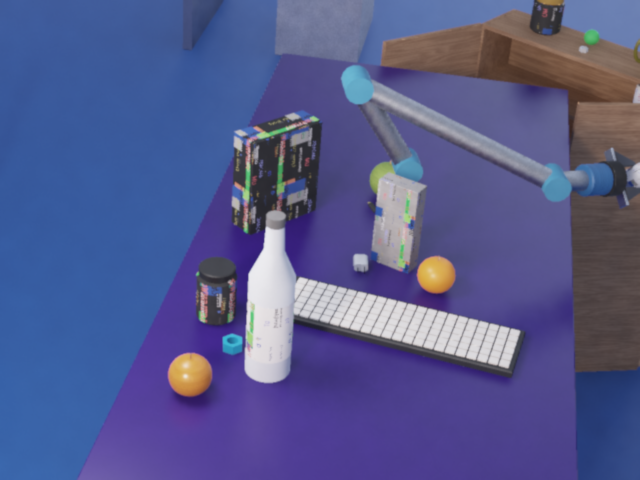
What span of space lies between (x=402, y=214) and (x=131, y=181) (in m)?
1.961

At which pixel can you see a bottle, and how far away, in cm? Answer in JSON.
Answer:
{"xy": [270, 307], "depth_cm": 193.3}

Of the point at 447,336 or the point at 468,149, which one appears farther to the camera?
the point at 468,149

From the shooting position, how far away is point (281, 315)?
1.947m

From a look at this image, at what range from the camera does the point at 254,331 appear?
77.53 inches

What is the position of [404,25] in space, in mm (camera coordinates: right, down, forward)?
(375, -953, 5389)

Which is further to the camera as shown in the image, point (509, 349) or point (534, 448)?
point (509, 349)

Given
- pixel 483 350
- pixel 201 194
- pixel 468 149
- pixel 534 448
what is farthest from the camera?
pixel 201 194

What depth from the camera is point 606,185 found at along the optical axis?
2338 mm

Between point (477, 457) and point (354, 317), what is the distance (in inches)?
15.08

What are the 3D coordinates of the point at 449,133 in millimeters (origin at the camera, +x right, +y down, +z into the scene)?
(240, -198, 2251)

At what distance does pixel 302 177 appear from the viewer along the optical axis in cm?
242.3

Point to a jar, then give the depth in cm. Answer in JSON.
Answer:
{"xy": [216, 291], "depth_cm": 209.2}

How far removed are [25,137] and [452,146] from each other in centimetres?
200.5

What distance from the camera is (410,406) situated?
1.987 meters

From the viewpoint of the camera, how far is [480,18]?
18.119ft

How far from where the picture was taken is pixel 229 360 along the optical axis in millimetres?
2057

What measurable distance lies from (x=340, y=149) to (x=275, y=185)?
0.387 m

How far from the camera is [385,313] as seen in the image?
7.136 ft
